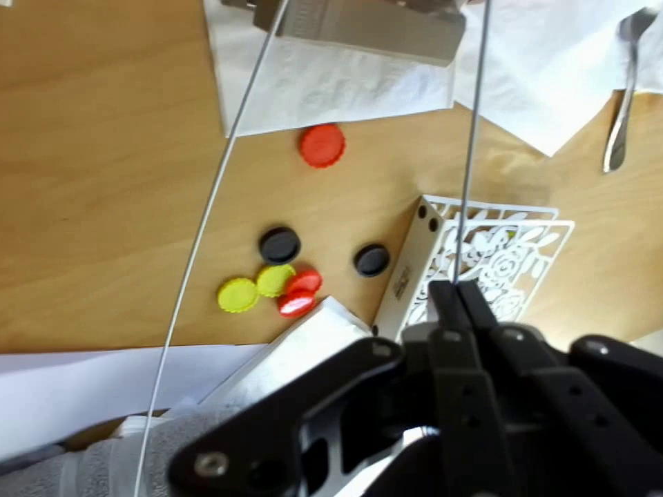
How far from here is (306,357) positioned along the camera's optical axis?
1.594ft

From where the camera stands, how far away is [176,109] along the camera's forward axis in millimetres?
308

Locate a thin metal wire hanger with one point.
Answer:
(469, 159)

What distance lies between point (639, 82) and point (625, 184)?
0.12 m

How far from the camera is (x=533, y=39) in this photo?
1.156 feet

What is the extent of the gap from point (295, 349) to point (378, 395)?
1.198ft

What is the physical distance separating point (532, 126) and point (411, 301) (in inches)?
6.87

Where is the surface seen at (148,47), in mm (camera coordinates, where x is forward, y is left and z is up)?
(283, 99, 109)

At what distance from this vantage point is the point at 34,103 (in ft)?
0.93

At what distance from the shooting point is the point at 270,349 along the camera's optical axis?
1.530 ft

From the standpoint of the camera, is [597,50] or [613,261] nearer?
[597,50]

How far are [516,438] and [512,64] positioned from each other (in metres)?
0.33

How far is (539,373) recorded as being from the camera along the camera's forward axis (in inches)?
3.99

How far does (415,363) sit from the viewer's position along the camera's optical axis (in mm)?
123

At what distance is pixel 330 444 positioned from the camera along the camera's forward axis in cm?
10.2

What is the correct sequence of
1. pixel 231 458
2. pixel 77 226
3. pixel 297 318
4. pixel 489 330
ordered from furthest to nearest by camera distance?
pixel 297 318
pixel 77 226
pixel 489 330
pixel 231 458

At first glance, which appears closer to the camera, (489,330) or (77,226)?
(489,330)

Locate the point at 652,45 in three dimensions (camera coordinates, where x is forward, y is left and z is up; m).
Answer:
(0.389, -0.255, 0.162)
